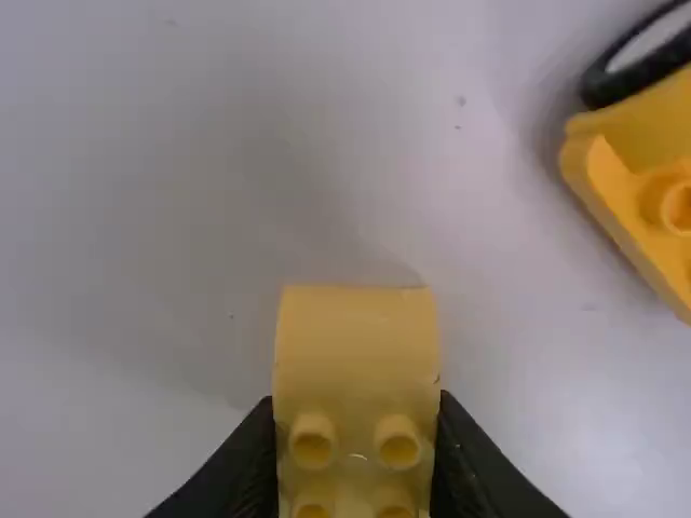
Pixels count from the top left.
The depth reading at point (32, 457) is 10.7 cm.
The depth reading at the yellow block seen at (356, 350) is 7.4 cm.
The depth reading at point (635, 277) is 9.5 cm.
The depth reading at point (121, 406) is 10.3 cm.
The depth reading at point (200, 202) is 8.9 cm.
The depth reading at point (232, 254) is 9.2 cm.
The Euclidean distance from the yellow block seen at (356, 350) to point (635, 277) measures 6.8 cm.
